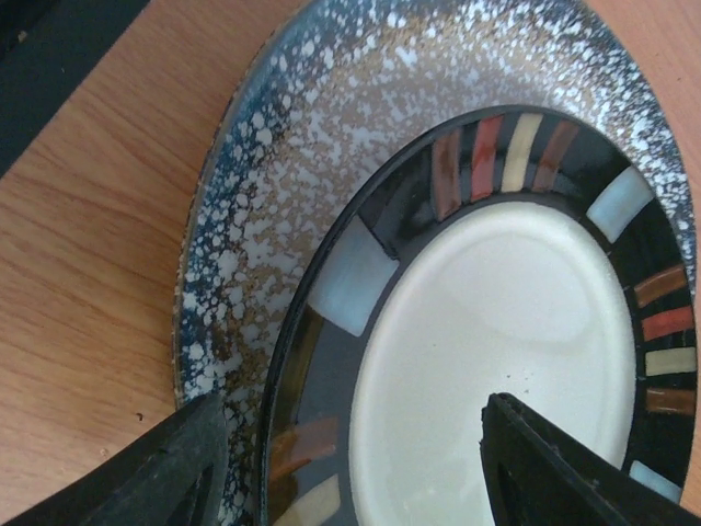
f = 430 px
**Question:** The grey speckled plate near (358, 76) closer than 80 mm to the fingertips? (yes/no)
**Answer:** No.

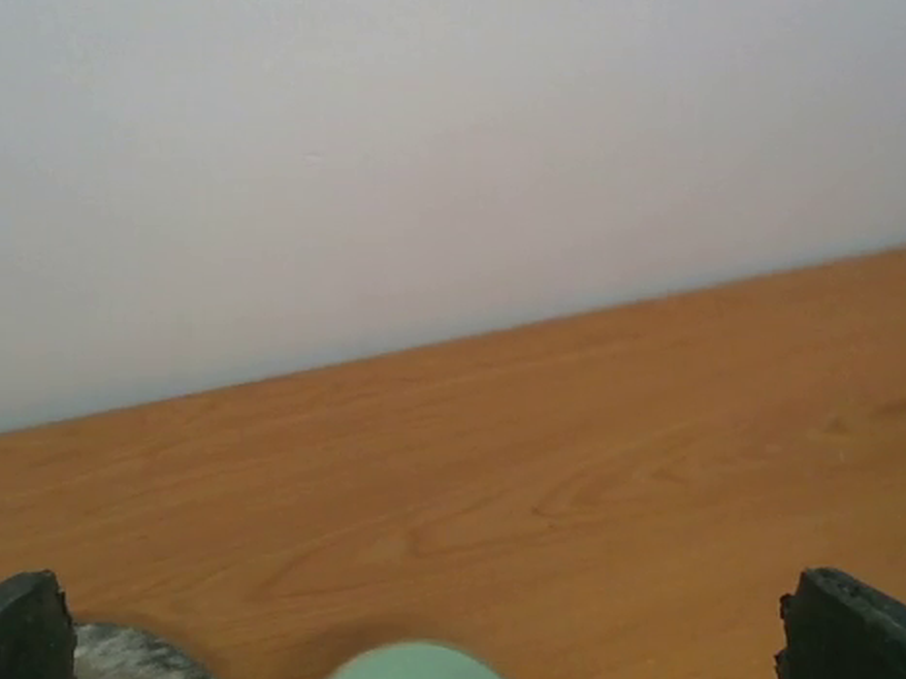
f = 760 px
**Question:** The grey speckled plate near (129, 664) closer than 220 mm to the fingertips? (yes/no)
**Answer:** No.

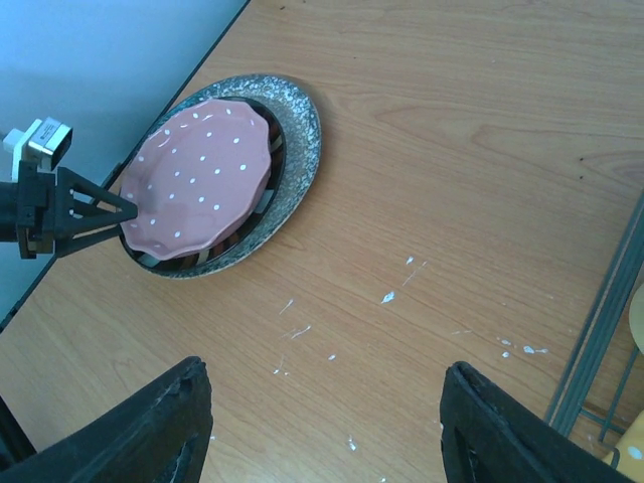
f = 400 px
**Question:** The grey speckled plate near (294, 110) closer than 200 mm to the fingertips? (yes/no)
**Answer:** No.

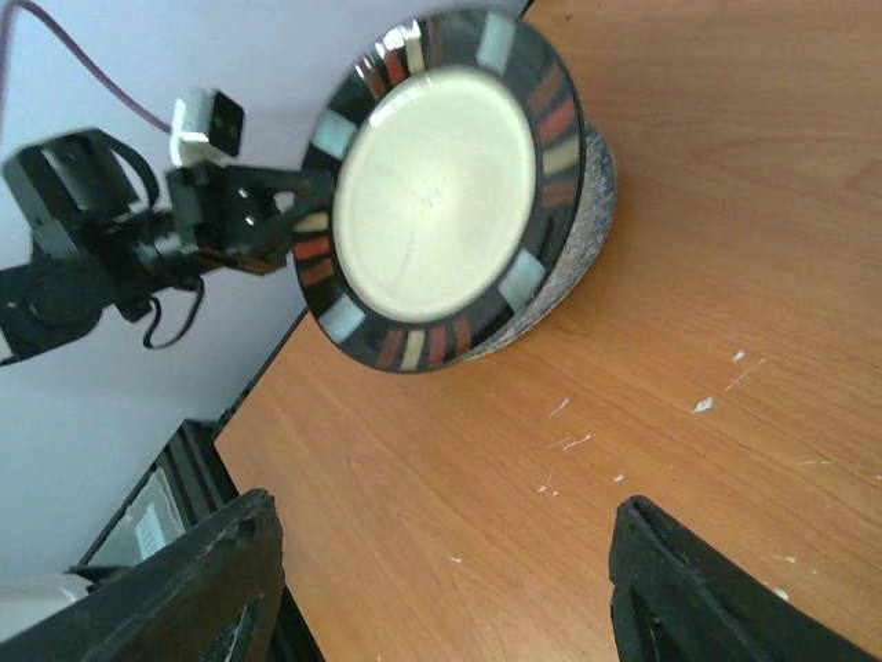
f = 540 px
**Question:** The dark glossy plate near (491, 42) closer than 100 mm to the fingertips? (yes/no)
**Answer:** No.

